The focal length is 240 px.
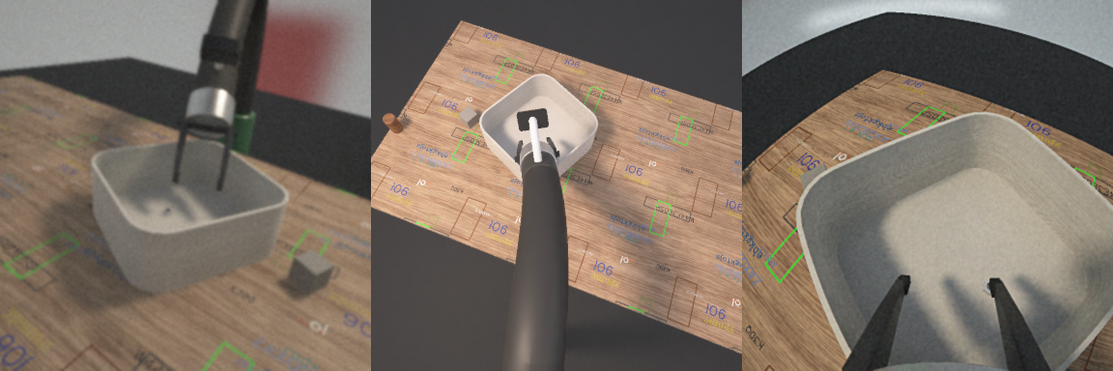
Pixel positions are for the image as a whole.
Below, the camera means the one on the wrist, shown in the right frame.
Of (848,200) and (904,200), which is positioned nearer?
(848,200)

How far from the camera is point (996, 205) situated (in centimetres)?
26.1

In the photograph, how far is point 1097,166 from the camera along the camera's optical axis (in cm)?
29.8

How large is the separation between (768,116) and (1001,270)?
2586 mm

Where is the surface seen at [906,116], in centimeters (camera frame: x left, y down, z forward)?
(3.5, -10.9, 37.6)

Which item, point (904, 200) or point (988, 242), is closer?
point (988, 242)

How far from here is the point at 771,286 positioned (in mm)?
209

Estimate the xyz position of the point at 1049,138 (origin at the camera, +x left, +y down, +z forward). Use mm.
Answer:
(-189, -74, 337)

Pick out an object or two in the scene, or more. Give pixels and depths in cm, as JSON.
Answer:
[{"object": "bin", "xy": [962, 236], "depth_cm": 24.0}]

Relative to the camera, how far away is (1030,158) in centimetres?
22.5

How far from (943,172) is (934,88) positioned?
9.09 inches

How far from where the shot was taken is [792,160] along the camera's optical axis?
12.83 inches

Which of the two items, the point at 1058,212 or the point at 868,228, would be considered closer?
the point at 1058,212

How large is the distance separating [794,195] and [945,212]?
7.72 inches

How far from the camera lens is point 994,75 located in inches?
90.00

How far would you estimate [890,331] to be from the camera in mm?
109

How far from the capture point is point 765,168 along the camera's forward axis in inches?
12.56

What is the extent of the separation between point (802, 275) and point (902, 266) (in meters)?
0.109
